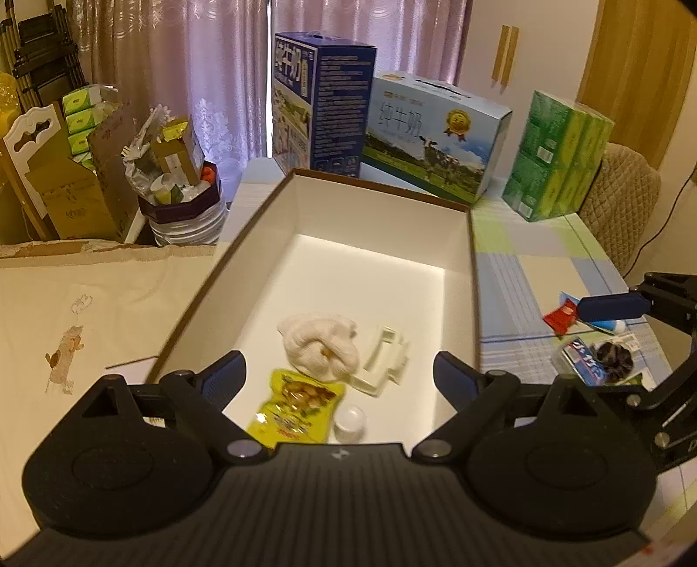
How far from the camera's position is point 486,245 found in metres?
0.532

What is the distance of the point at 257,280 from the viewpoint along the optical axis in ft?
1.290

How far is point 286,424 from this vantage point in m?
0.291

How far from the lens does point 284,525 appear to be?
0.040 m

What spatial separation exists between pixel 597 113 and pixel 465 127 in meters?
0.389

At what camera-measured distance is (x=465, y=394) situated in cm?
10.6

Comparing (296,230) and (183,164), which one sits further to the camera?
(183,164)

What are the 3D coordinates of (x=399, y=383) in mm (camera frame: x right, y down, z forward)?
(65, 119, 346)

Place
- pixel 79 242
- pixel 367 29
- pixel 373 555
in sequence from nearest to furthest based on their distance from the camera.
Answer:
pixel 373 555, pixel 79 242, pixel 367 29

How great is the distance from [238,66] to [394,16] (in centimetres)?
71.0

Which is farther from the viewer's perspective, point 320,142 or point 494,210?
point 494,210

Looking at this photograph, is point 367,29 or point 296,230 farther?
point 367,29

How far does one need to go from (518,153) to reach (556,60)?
386 mm

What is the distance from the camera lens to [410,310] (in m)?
0.420

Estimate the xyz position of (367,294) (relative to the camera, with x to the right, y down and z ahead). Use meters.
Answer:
(0.035, 0.024, 0.435)

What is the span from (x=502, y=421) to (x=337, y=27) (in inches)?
58.91

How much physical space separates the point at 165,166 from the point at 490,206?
0.929 metres

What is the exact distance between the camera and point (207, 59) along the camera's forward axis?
3.689 feet

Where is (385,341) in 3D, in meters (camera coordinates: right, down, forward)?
(0.051, 0.074, 0.364)

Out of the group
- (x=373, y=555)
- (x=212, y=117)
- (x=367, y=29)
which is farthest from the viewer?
(x=212, y=117)

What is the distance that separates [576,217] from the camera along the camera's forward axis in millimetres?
650

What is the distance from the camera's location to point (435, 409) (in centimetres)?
32.3

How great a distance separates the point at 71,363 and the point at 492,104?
107.8 cm
